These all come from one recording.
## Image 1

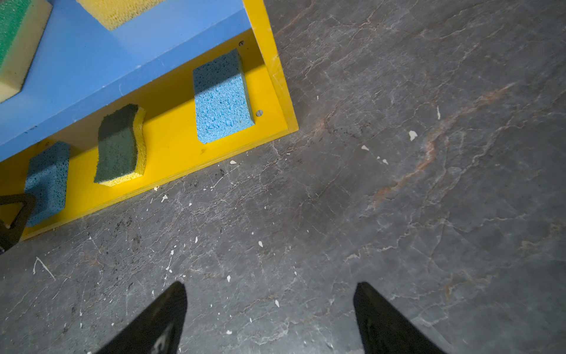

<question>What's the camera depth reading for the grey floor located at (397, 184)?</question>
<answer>Along the camera's viewing axis, the grey floor located at (397, 184) is 199 mm out.</answer>
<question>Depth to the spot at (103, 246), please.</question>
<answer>The scene depth at the spot at (103, 246) is 284 mm.</answer>
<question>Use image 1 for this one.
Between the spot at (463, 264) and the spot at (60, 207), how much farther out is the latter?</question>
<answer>How much farther the spot at (60, 207) is than the spot at (463, 264) from the camera: 145 mm.</answer>
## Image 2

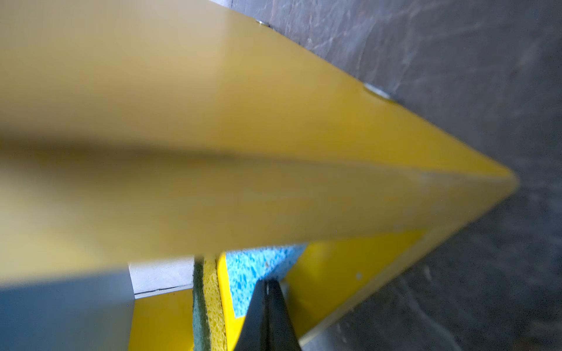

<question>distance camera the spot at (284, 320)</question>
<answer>Seen from the camera, the spot at (284, 320) lies at a depth of 67 mm.</answer>
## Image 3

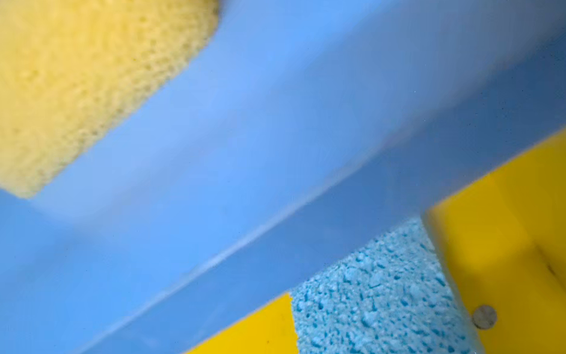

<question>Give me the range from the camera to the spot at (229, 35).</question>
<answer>The picture puts the spot at (229, 35) at a depth of 84 mm.</answer>
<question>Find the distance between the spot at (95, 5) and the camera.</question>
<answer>The spot at (95, 5) has a depth from the camera of 83 mm.</answer>
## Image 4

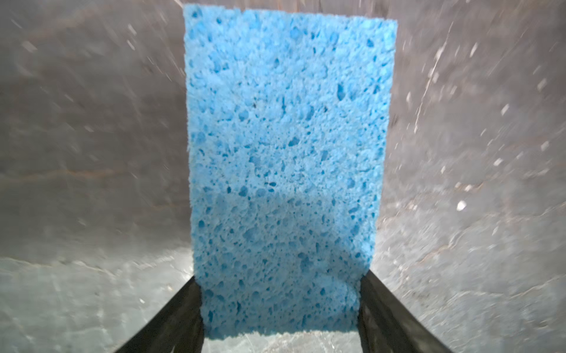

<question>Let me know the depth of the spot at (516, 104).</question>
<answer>The range from the camera to the spot at (516, 104) is 192 mm.</answer>
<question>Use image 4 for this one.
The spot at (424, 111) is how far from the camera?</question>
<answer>The spot at (424, 111) has a depth from the camera of 176 mm.</answer>
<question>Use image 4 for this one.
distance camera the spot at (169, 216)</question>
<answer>The depth of the spot at (169, 216) is 145 mm.</answer>
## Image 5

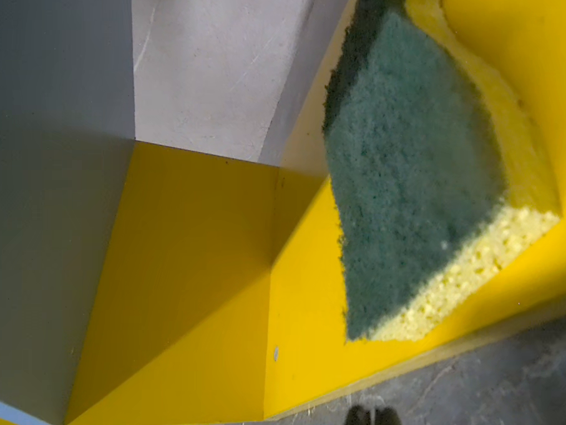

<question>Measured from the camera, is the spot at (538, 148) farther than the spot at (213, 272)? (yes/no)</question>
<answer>no</answer>
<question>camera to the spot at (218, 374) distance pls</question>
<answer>The camera is separated from the spot at (218, 374) by 316 mm.</answer>
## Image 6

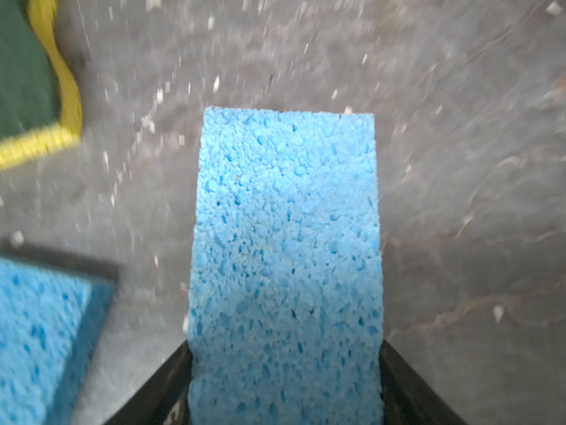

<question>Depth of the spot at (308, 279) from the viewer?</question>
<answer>The spot at (308, 279) has a depth from the camera of 77 mm.</answer>
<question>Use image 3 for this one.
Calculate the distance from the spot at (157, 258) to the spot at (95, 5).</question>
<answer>The estimated distance from the spot at (95, 5) to the spot at (157, 258) is 46 mm.</answer>
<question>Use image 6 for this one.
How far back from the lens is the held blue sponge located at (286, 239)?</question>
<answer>The camera sees the held blue sponge located at (286, 239) at a depth of 80 mm.</answer>
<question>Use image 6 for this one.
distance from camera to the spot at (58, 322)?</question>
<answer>The scene depth at the spot at (58, 322) is 115 mm.</answer>
